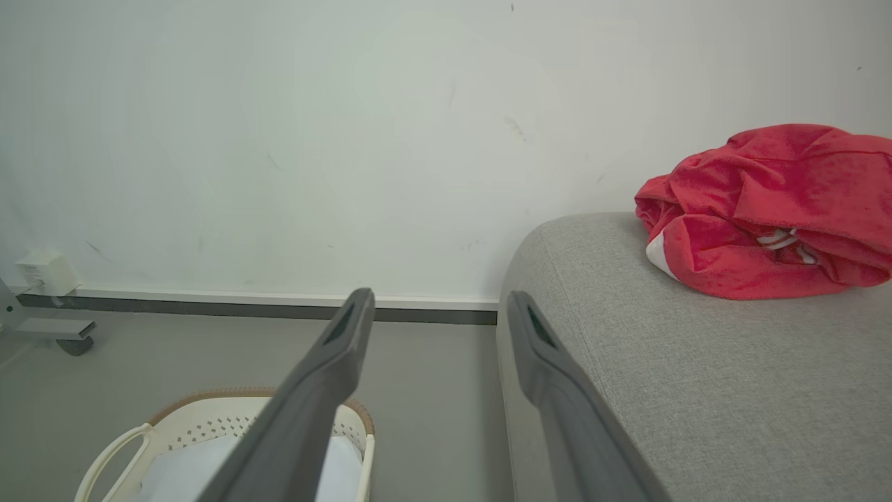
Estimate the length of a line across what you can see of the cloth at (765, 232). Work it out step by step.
Actual size ≈ 14.8 cm
Opposite edges: (762, 128), (768, 298)
Size in pixels = √((768 - 762)² + (298 - 128)²) = 170 px
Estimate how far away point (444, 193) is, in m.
0.623
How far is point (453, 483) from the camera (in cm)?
50.0
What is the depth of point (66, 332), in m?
0.650
